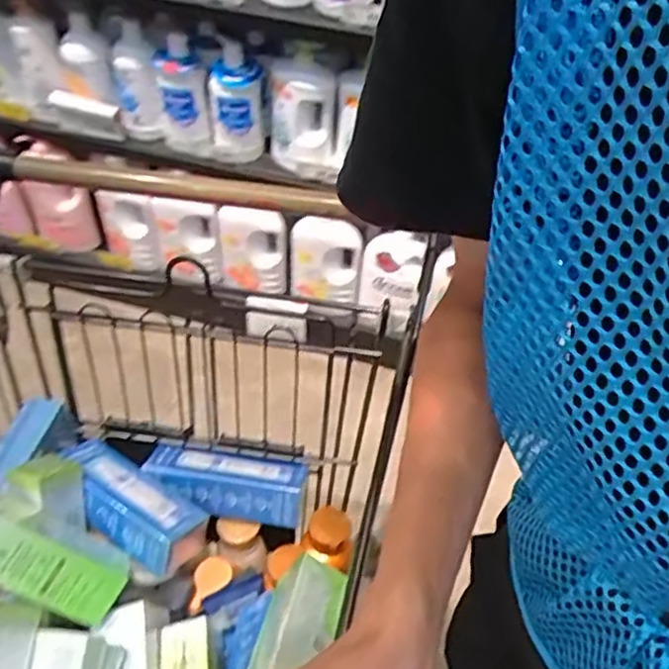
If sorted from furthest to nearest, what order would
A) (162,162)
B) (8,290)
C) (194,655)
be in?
(162,162) > (8,290) > (194,655)

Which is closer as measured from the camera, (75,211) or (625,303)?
(625,303)

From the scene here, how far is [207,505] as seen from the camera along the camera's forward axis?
0.70m

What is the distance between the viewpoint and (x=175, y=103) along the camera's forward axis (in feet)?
4.45

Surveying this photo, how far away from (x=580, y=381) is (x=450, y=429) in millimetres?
130

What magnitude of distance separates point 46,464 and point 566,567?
1.625ft

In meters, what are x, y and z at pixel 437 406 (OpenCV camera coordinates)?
(0.059, 0.041, 0.385)

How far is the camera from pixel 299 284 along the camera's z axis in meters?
1.56

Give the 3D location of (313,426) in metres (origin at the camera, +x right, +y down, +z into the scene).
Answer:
(-0.022, 0.096, 0.713)

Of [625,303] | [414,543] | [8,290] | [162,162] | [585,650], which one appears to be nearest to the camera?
[625,303]

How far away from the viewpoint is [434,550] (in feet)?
1.13

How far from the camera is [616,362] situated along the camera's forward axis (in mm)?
243

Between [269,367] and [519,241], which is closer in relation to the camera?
[519,241]

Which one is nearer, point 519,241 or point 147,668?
point 519,241

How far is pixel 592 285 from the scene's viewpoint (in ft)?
0.79

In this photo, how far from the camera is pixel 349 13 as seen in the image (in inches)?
43.71

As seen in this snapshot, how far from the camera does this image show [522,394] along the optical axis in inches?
11.73

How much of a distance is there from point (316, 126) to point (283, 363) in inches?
31.31

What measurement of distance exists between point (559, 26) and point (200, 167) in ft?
4.31

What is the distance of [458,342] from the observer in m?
0.40

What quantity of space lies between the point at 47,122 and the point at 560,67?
1428 mm

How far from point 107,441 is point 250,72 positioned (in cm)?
86.4

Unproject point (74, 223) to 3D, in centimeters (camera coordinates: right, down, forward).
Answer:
(-60.8, -26.0, 158.8)
